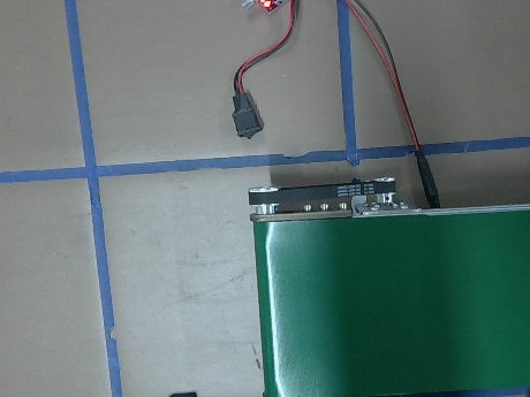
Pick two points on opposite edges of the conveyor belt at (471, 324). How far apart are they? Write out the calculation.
Physical size ~ 14.7 cm
Opposite edges: (467, 212), (474, 389)
Apparent size = sqrt((474 - 467)**2 + (389 - 212)**2) = 177 px
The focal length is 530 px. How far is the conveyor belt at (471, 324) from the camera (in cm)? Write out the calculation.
Distance from the camera = focal length * physical size / apparent size = 530 * 14.7 / 177 = 44.0 cm
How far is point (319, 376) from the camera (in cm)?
43.5
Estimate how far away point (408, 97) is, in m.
0.484
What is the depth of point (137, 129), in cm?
48.6
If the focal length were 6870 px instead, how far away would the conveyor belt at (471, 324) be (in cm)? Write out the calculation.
Distance from the camera = focal length * physical size / apparent size = 6870 * 14.7 / 177 = 570.6 cm
